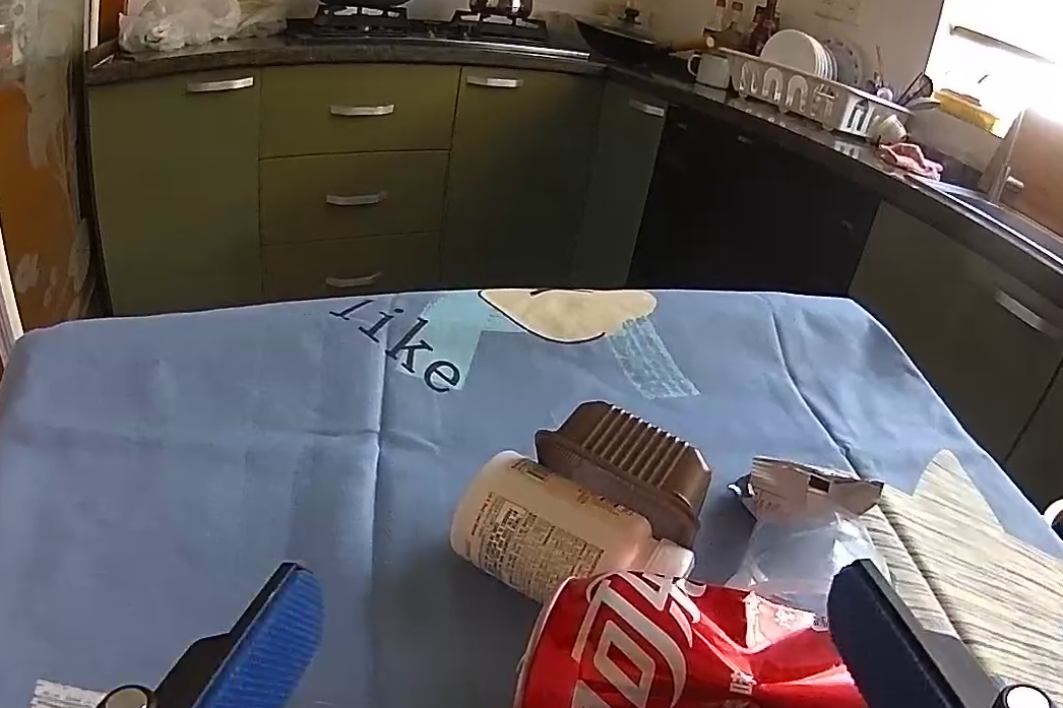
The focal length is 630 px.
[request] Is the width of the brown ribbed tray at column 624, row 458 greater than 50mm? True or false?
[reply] False
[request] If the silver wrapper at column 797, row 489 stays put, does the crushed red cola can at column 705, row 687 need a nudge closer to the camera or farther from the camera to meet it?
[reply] farther
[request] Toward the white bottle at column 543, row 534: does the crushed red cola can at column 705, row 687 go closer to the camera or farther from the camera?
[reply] farther
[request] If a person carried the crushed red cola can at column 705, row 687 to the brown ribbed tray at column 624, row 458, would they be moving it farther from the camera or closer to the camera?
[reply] farther
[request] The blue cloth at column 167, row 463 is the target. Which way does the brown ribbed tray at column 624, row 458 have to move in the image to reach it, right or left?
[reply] left
